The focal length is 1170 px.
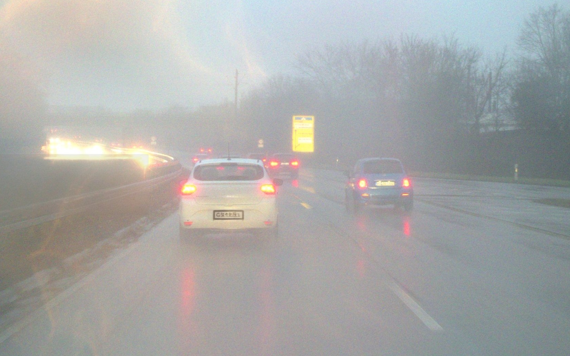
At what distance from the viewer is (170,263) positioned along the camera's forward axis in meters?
19.0

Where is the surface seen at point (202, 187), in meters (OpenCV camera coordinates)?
(-1.35, 0.15, 19.11)

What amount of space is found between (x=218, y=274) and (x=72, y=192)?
451 cm

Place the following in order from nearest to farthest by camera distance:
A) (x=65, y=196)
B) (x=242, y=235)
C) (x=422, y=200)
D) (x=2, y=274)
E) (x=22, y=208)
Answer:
(x=2, y=274)
(x=22, y=208)
(x=242, y=235)
(x=65, y=196)
(x=422, y=200)

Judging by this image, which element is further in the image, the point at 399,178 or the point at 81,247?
the point at 399,178

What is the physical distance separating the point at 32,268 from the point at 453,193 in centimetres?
1761

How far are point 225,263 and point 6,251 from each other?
3.85 m

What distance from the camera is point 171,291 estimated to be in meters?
18.9

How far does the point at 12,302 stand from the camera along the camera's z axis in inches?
456

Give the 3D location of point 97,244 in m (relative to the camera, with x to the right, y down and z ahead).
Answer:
(-3.00, 1.05, 18.81)

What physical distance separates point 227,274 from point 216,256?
341 mm

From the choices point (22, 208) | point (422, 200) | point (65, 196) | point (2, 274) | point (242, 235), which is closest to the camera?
point (2, 274)

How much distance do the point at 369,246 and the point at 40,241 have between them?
13.3m

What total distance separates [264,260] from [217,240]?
847mm

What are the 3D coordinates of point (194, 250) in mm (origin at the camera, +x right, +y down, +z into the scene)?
(-1467, 1169, 18998)

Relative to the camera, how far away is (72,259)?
16.5 metres

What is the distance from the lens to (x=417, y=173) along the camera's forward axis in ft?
101

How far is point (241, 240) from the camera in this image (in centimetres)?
1907

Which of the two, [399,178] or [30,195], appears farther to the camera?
[399,178]

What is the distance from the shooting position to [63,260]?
16.2m

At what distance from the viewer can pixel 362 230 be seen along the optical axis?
1218 inches

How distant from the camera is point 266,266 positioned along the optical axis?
19083mm
